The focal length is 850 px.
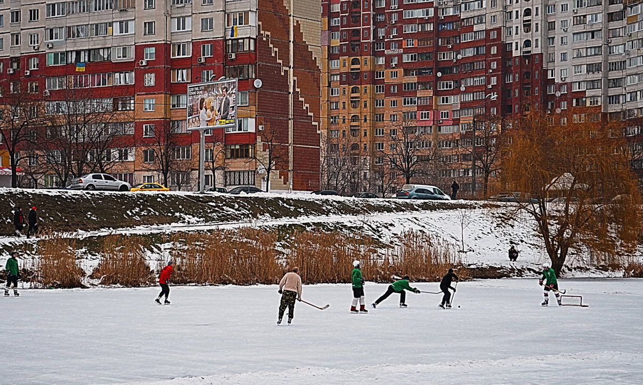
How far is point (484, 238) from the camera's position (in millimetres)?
66750

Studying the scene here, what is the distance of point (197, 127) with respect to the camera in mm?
71500

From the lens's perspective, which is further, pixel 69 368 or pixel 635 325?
pixel 635 325

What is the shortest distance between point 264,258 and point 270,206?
987 inches

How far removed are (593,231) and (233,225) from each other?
2375 centimetres

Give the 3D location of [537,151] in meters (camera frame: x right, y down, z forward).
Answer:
(14.29, -2.73, 56.44)

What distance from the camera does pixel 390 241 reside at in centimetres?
6047

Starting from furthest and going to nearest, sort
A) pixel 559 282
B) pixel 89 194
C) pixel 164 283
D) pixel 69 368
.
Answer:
pixel 89 194
pixel 559 282
pixel 164 283
pixel 69 368

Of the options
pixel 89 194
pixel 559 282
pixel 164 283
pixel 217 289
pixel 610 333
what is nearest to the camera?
pixel 610 333

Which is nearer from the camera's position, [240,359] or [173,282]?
[240,359]

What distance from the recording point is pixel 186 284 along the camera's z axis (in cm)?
4138

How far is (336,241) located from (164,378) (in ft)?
100.0

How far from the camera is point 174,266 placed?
139ft

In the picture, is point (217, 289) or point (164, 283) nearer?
point (164, 283)

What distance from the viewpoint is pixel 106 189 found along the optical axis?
7656 centimetres

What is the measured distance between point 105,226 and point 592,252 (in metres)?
31.6

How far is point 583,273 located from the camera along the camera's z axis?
58.2 m

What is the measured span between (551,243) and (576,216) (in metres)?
2.64

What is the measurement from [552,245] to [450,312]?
27660mm

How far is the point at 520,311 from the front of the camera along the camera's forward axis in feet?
103

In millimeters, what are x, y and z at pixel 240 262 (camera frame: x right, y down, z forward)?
(-4085, 3506, 42969)

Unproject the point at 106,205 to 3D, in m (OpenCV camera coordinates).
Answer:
(-14.84, 0.93, 59.06)

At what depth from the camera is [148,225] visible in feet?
189
